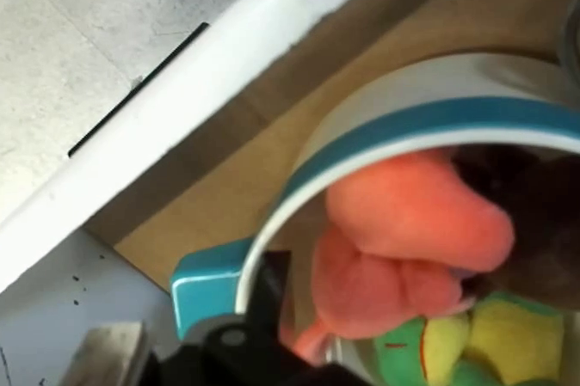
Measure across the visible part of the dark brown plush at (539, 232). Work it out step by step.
Actual size: about 3.8 cm
Opposite edges: (534, 300), (546, 160)
Size in the image = sqrt((546 - 534)^2 + (300 - 160)^2) = 141 px
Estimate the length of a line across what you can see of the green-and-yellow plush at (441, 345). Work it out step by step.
Actual size: about 6.1 cm
Opposite edges: (374, 342), (561, 353)
Size in the image = sqrt((561 - 374)^2 + (353 - 342)^2) = 187 px
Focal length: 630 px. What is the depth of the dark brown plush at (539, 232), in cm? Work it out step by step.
Depth = focal length * actual size / size in the image = 630 * 3.8 / 141 = 17.0 cm
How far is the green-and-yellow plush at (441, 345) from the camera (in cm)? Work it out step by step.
Depth = focal length * actual size / size in the image = 630 * 6.1 / 187 = 20.6 cm
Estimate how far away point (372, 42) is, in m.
0.183
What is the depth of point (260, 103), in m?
0.198
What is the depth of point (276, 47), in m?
0.113
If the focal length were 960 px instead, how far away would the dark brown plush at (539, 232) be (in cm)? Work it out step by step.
Depth = focal length * actual size / size in the image = 960 * 3.8 / 141 = 25.9 cm
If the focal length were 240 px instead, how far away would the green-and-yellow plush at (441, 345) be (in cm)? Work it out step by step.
Depth = focal length * actual size / size in the image = 240 * 6.1 / 187 = 7.8 cm
